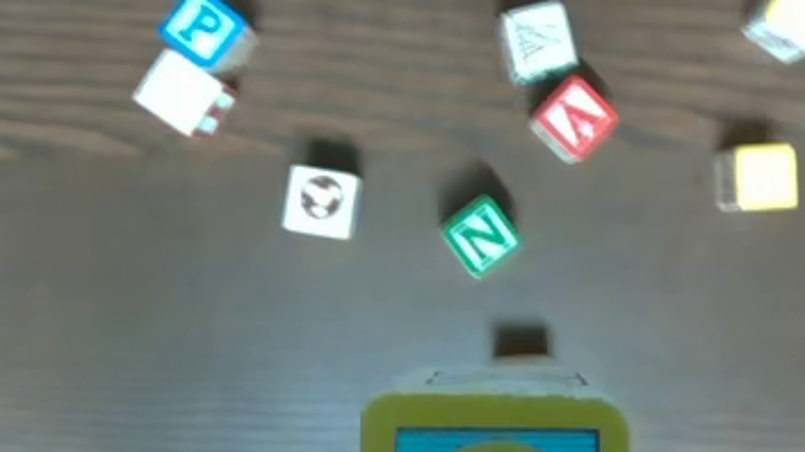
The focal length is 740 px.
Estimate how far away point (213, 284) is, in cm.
38.0
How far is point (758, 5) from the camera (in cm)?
38.3
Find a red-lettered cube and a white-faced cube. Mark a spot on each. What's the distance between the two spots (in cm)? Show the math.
Red-lettered cube: at (573, 122), depth ~ 35.8 cm
White-faced cube: at (537, 42), depth ~ 35.6 cm
Gap in the image plane ~ 4.2 cm
Depth gap = 35.8 - 35.6 = 0.2 cm
Straight-line distance = sqrt(gap in the image plane**2 + depth gap**2) = sqrt(4.2**2 + 0.2**2) = 4.2 cm
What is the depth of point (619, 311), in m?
0.393
